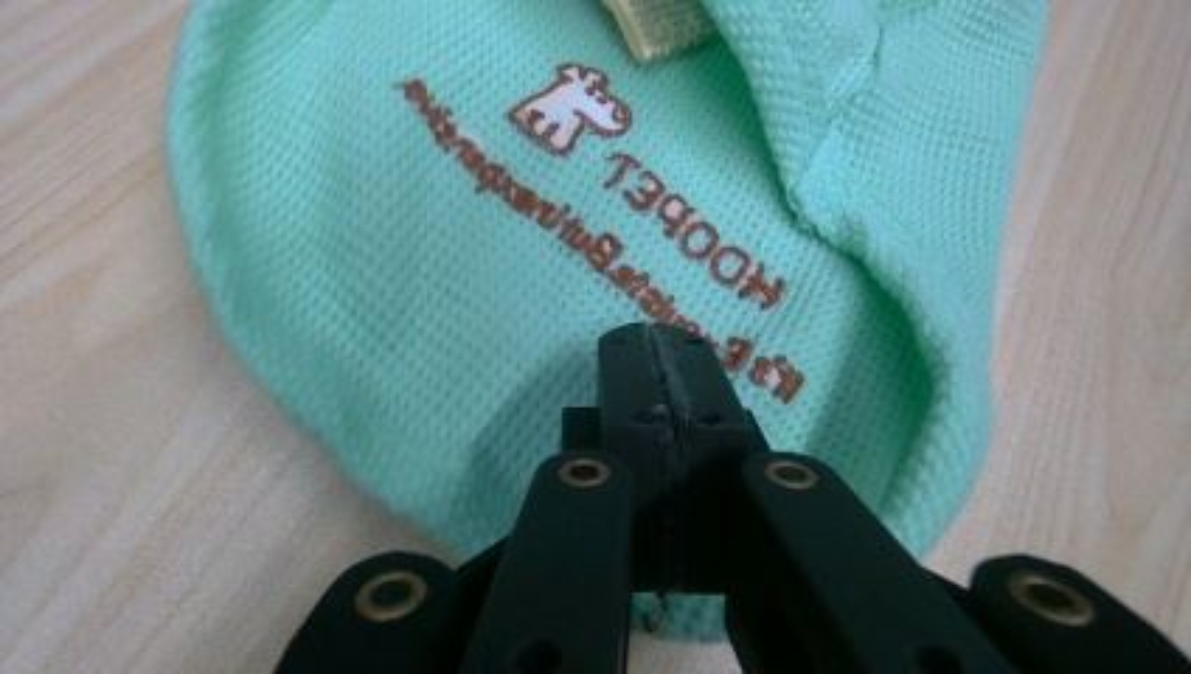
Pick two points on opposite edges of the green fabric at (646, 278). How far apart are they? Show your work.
Real span ≈ 15.9 cm
Endpoints: (203, 278), (992, 278)
Span in pixels = 992 - 203 = 789 px
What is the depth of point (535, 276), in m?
0.10
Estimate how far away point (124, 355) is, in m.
0.10
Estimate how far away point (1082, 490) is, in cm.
12.3
